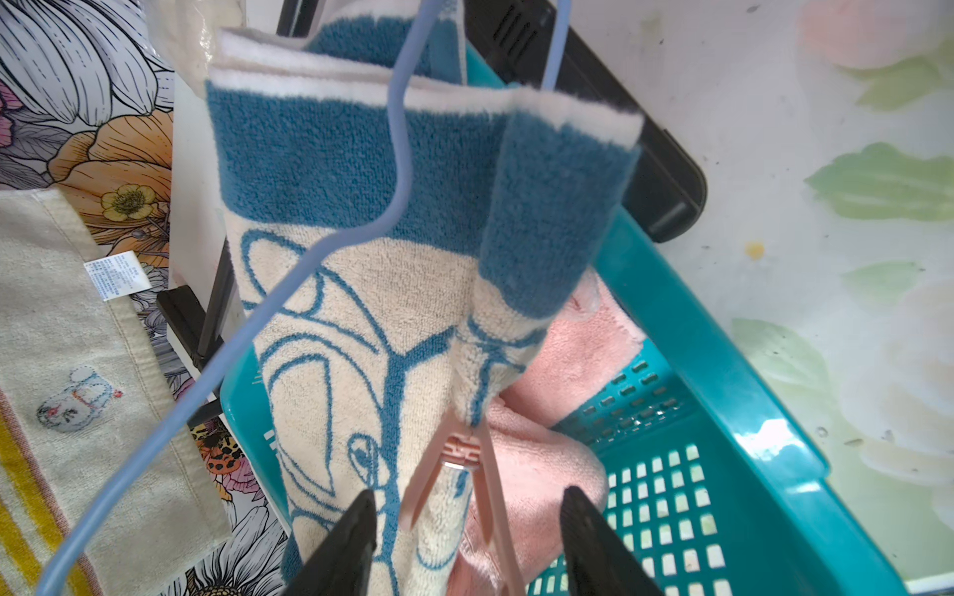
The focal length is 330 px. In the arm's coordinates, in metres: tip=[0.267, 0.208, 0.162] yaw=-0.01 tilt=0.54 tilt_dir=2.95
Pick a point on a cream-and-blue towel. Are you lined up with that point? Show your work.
Cream-and-blue towel: at (419, 319)
Spot straight below the gripper: (578, 336)
Error right in the image ≈ -0.053 m
Error up in the image ≈ 0.024 m
Image right, in the arm's axes = (cos(yaw), sin(yaw)) = (cos(-0.01), sin(-0.01)) = (1.000, -0.010)
Image up, in the arm's axes = (-sin(yaw), cos(yaw)) = (0.010, 1.000)
Move = error right × image right + error up × image up = -0.053 × (1.000, -0.010) + 0.024 × (0.010, 1.000) = (-0.053, 0.025) m
Goal = tip + move = (0.267, 0.208) + (-0.053, 0.025) = (0.214, 0.233) m
Length of the move = √((-0.053)² + 0.025²) = 0.059 m
Lined up (within 0.02 m)? 0.059 ≥ 0.02, so no
